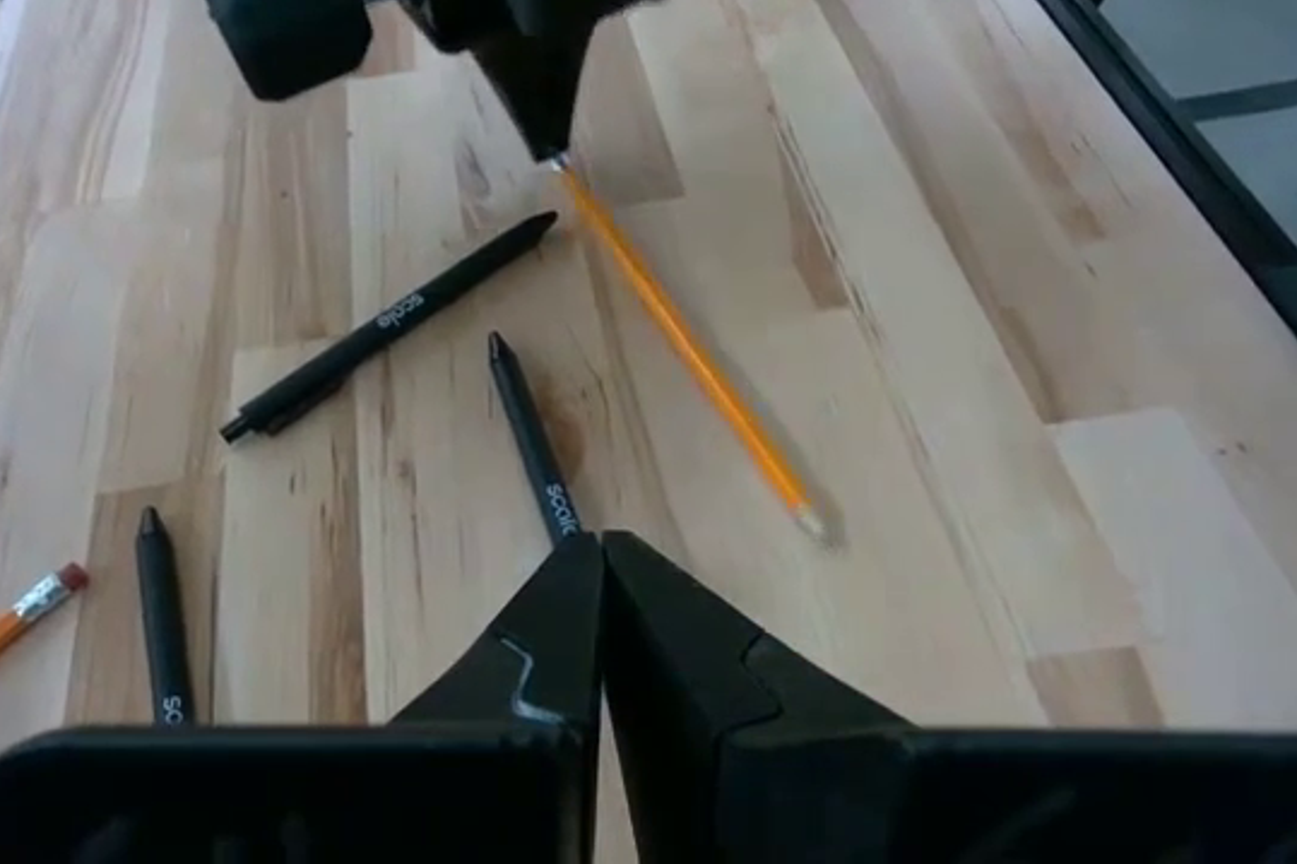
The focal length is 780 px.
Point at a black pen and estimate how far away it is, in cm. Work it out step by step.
Location: (314, 381)
Opposite edges: (228, 440), (555, 219)
Span in the image = sqrt((555 - 228)**2 + (440 - 219)**2) = 395 px
Physical span ~ 14.2 cm
Distance from the camera = focal length * physical span / span in the image = 780 * 14.2 / 395 = 28.0 cm
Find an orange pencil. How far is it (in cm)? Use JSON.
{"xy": [63, 583], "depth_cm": 23.6}
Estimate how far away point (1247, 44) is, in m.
1.527
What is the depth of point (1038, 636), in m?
0.216
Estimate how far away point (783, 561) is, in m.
0.231
